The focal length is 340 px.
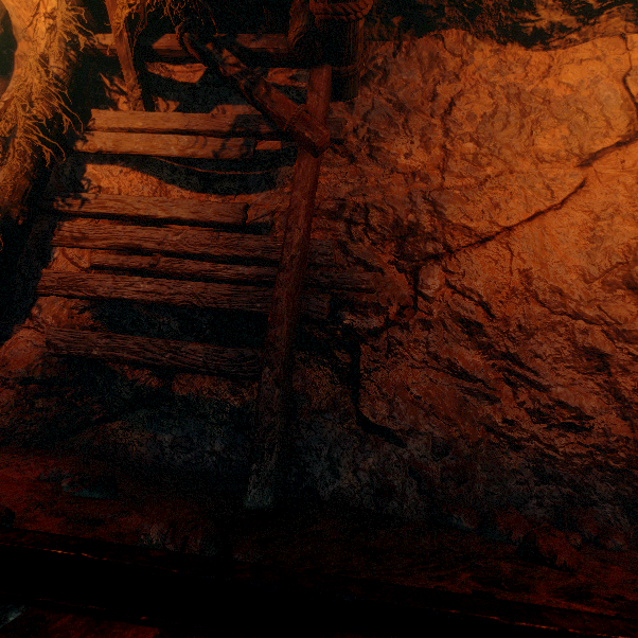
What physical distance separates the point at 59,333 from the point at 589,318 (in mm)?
4620

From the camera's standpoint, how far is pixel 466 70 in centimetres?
357

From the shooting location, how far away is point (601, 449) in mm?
2806

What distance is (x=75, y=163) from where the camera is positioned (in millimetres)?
3475

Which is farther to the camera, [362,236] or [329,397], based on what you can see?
[362,236]

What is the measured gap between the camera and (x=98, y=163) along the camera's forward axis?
3467 millimetres

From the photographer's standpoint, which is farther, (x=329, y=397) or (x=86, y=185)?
(x=86, y=185)

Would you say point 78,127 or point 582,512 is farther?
point 78,127

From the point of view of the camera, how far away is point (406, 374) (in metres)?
2.92

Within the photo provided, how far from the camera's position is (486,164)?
3357 mm

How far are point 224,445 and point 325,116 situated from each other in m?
3.07

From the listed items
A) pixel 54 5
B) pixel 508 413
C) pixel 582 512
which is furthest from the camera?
pixel 54 5

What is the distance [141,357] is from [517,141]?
4.08 m

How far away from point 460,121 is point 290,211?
2180 mm

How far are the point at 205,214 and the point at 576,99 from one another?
12.6ft

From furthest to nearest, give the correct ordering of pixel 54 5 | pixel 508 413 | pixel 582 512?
pixel 54 5
pixel 508 413
pixel 582 512

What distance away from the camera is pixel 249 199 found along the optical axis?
349 cm

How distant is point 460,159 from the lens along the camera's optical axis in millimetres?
3399

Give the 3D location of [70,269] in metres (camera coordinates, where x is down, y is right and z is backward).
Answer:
(-0.46, -2.30, -3.07)

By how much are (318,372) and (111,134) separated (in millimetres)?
3172

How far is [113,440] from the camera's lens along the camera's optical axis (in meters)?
3.00

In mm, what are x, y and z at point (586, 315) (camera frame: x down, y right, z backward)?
(-34, 2360, -3051)

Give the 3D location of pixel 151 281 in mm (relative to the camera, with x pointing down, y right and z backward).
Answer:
(-333, -1490, -2965)
